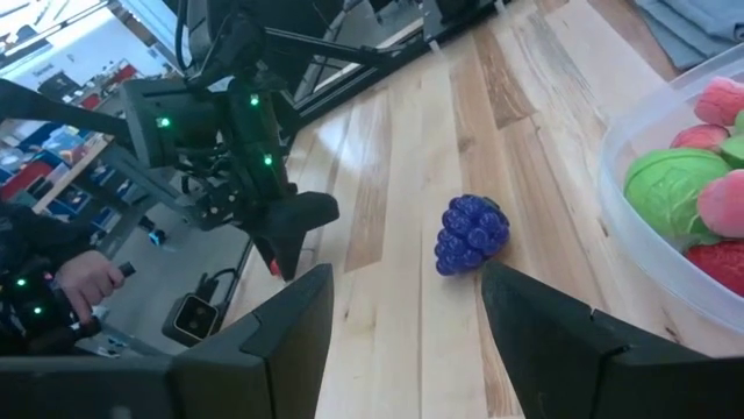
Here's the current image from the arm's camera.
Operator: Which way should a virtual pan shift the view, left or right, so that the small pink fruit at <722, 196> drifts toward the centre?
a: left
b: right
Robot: b
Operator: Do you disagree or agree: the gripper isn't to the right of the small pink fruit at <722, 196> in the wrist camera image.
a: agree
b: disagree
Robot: a
